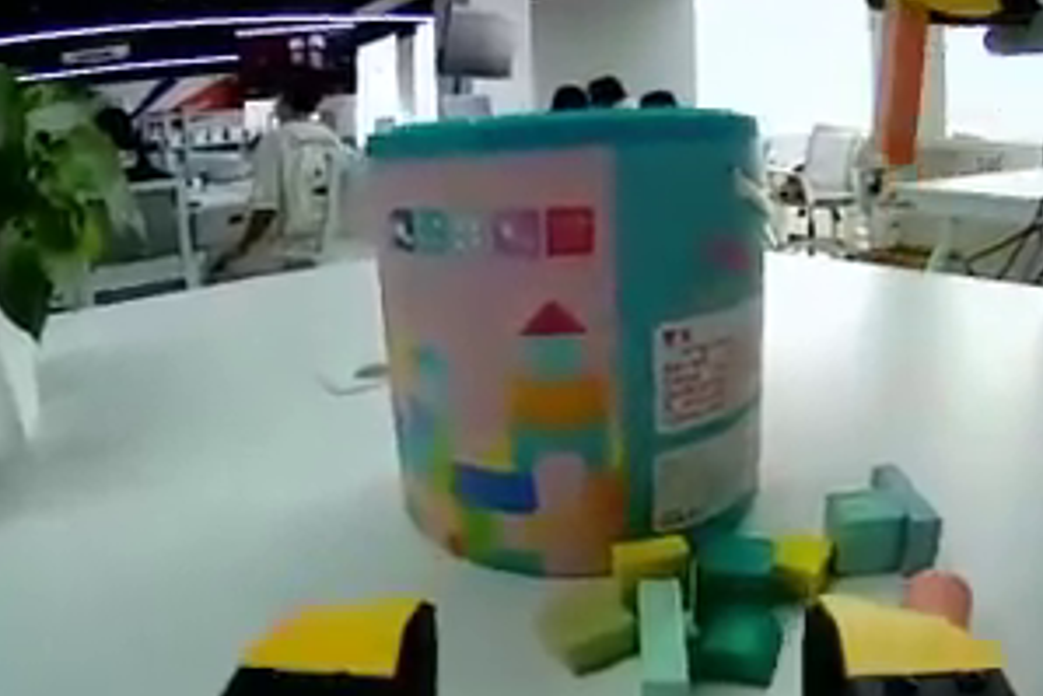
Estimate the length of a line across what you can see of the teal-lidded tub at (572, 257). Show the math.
True size ≈ 17.1 cm
Edge pixels: (391, 356), (761, 329)
Size in the image = √((761 - 391)² + (356 - 329)²) = 371 px
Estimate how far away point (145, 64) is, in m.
5.649
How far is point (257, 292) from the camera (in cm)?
98.9
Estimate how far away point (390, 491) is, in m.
0.408
